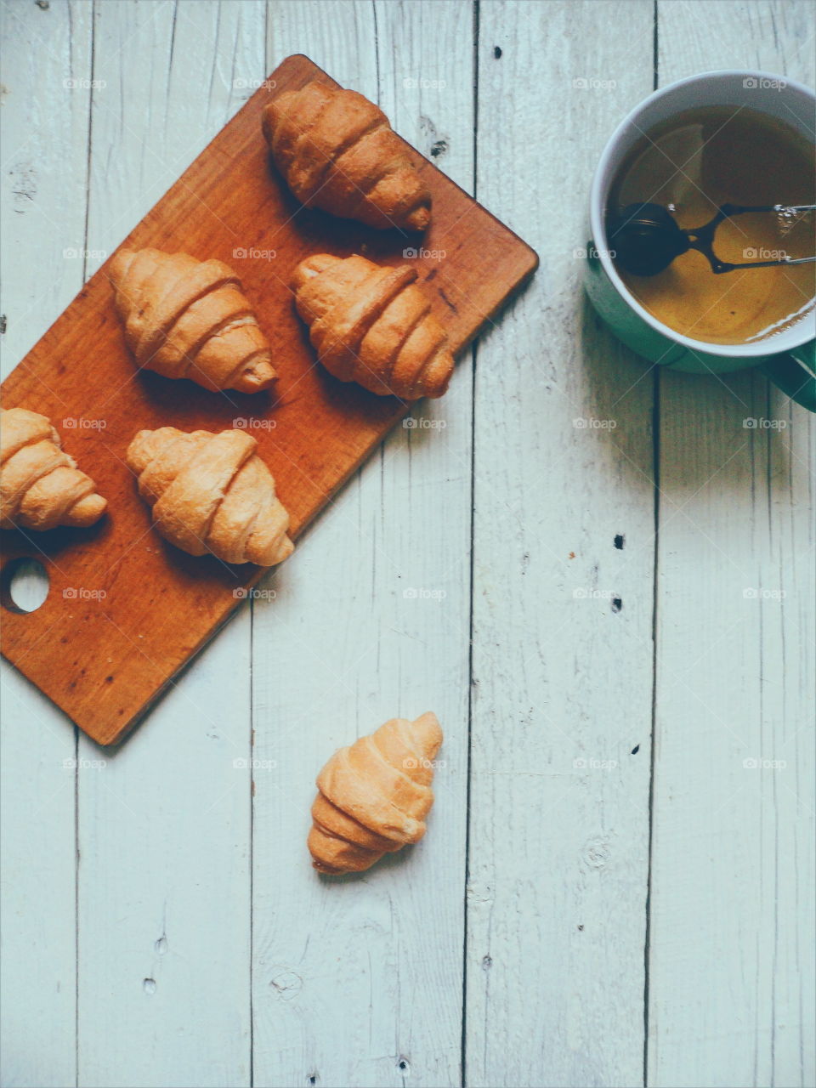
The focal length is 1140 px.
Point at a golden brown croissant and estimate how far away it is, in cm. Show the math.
Pixel: (344, 156)
Endpoints: (272, 100), (427, 224)
Size in pixels = √((427 − 272)² + (224 − 100)²) = 198 px
Actual size ≈ 8.2 cm
Distance from the camera = focal length × actual size / size in pixels = 1140 × 8.2 / 198 = 47.2 cm
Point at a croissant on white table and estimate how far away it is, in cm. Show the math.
Pixel: (374, 796)
Endpoints: (322, 871), (431, 715)
Size in pixels = √((431 − 322)² + (871 − 715)²) = 190 px
Actual size ≈ 8.2 cm
Distance from the camera = focal length × actual size / size in pixels = 1140 × 8.2 / 190 = 49.2 cm
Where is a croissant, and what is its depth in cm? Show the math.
Pixel: (210, 494)
Endpoints: (136, 435), (291, 552)
Size in pixels = √((291 − 136)² + (552 − 435)²) = 194 px
Actual size ≈ 8.0 cm
Distance from the camera = focal length × actual size / size in pixels = 1140 × 8.0 / 194 = 47.0 cm
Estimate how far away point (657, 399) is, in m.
0.513
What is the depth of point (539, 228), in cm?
50.8
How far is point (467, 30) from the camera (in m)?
0.507
